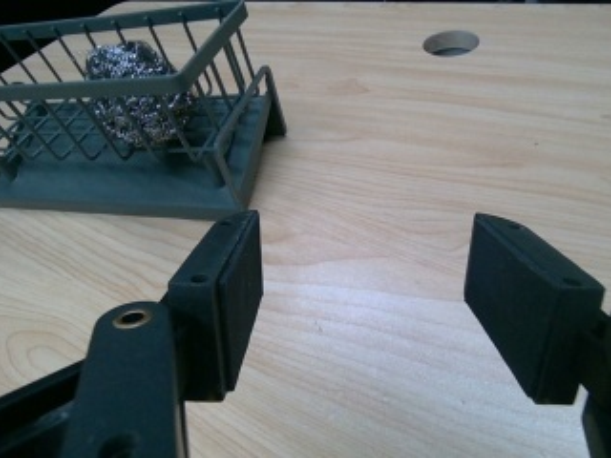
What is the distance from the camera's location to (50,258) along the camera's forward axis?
29.7 centimetres

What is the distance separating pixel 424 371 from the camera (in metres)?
0.186

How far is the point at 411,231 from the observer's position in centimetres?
24.0

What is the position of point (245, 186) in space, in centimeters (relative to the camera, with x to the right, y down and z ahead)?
(-3.9, -2.8, 27.7)

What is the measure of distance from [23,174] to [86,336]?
6.79 inches

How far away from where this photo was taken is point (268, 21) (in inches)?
19.22

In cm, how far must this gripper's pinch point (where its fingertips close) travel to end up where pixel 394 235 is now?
13.5

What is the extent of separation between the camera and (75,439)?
4.8cm

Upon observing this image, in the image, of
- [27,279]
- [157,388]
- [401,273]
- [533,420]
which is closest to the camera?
[157,388]

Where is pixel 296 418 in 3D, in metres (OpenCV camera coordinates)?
(-0.003, 0.085, 0.186)

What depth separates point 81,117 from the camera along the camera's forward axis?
0.348 metres

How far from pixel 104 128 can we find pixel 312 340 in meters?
0.184

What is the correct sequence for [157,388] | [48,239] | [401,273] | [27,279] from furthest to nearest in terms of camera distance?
[48,239], [27,279], [401,273], [157,388]

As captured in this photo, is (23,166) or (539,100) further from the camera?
(23,166)

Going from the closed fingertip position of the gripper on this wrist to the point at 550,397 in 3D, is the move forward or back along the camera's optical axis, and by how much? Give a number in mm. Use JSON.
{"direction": "back", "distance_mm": 37}

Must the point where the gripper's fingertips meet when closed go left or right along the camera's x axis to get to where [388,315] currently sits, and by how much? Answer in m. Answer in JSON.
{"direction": "right", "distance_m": 0.026}

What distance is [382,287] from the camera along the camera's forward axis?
0.722ft

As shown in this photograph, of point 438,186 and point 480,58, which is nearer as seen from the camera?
point 438,186

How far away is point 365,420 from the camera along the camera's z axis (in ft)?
0.587

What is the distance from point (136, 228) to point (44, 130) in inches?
5.31

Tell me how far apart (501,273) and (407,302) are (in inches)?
5.06

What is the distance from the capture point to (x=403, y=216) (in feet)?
0.816

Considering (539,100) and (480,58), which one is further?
(480,58)

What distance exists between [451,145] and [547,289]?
0.226m

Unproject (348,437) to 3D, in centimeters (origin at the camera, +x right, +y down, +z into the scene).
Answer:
(1.9, 9.0, 17.6)

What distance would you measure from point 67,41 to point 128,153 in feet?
1.371

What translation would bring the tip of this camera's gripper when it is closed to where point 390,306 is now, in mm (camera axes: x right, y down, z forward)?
(28, 33, 100)
